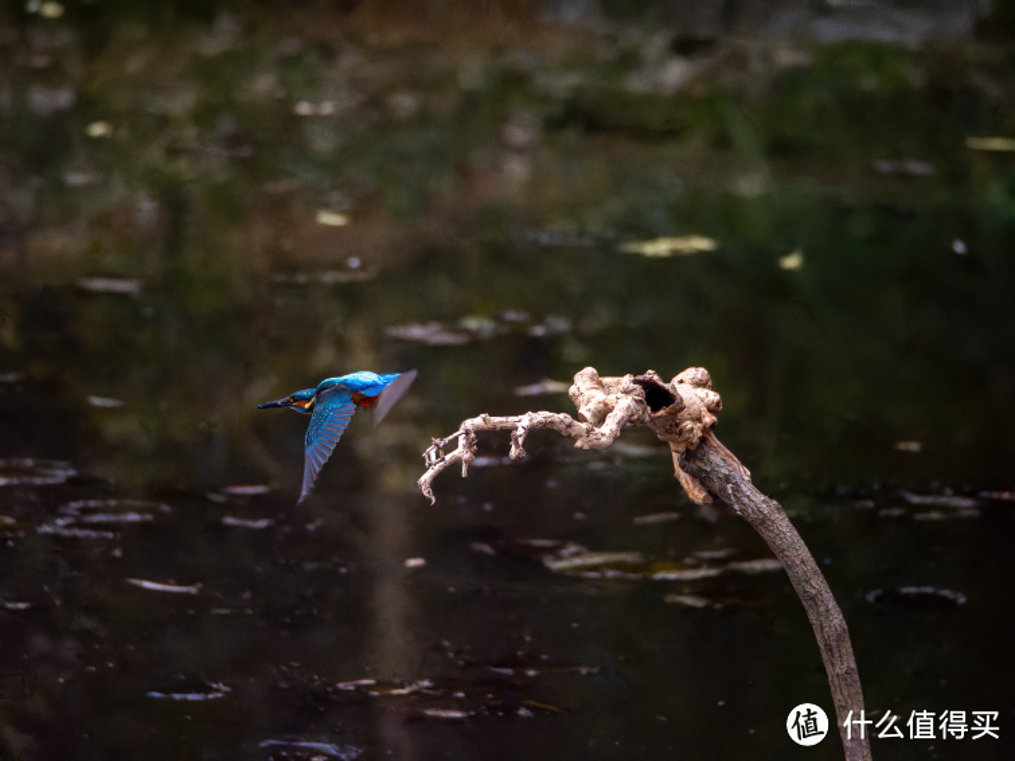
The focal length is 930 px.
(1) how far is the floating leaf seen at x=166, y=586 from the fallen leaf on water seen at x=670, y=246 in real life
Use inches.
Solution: It's about 29.6 inches.
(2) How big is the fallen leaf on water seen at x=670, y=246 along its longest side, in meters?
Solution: Around 0.121 meters, longest side.
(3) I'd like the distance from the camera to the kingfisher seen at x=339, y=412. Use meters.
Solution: Its depth is about 0.846 meters.
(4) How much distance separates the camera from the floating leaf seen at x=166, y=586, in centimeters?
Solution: Somewhere near 115.8 centimeters.
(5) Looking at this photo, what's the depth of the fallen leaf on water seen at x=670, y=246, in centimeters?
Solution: It's about 112.2 centimeters away.
